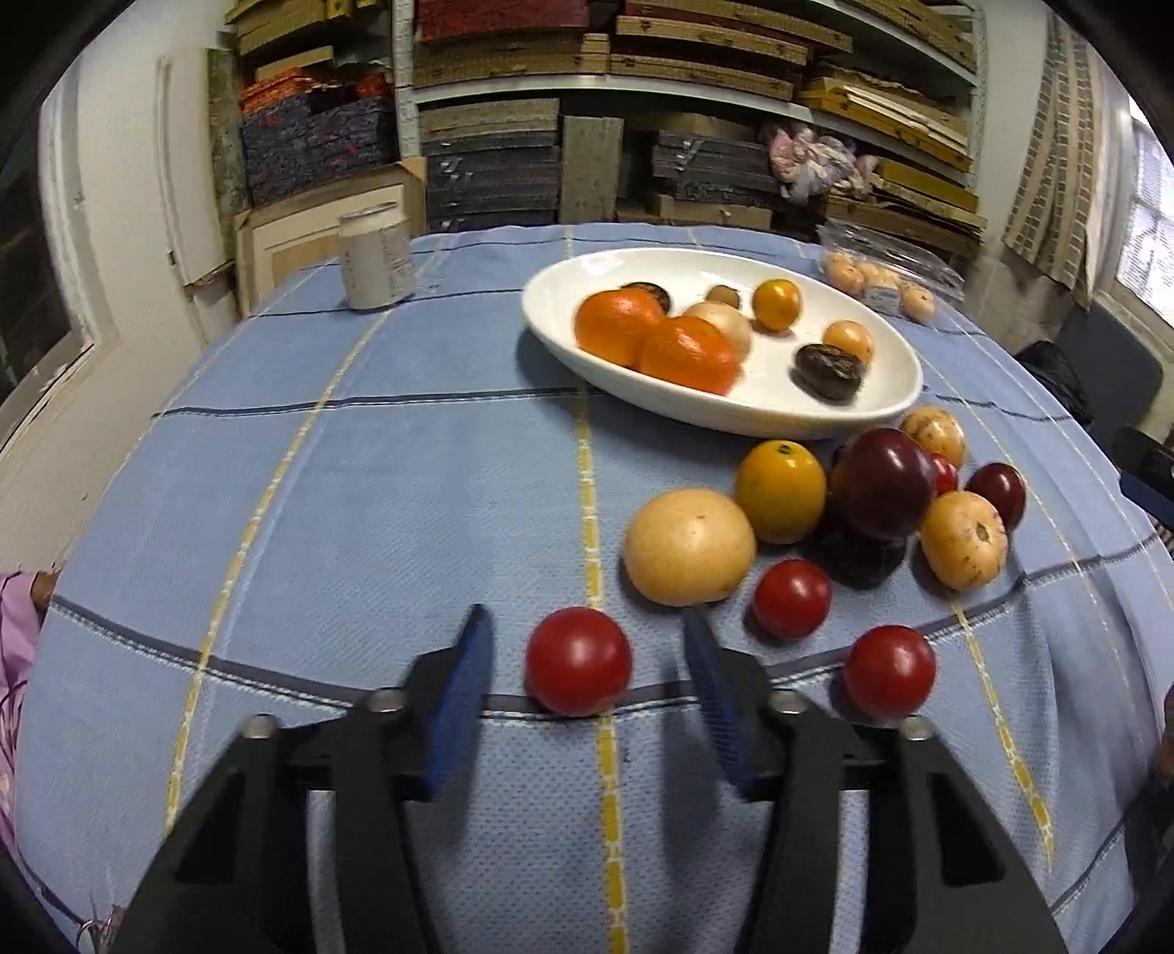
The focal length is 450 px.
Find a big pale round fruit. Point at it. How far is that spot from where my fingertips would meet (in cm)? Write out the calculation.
Where the fingertips would meet: at (588, 617), depth ≈ 13.1 cm
Big pale round fruit: at (688, 547), depth ≈ 13.5 cm
Ahead = object depth - fingertip depth = 13.5 - 13.1 = 0.4 cm
Right of the fingertips ≈ 3.0 cm
Down from the fingertips ≈ -2.0 cm
Total distance = sqrt(ahead^2 + right^2 + down^2) = sqrt(0.4^2 + 3.0^2 + (-2.0)^2) = 3.6 cm
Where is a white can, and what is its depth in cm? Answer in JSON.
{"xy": [376, 257], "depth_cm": 30.0}
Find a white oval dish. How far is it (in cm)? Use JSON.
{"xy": [844, 419], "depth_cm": 16.8}
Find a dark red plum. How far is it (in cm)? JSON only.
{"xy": [881, 481], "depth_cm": 12.5}
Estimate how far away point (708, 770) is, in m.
0.111
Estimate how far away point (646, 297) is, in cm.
21.9
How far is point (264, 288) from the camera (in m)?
1.000
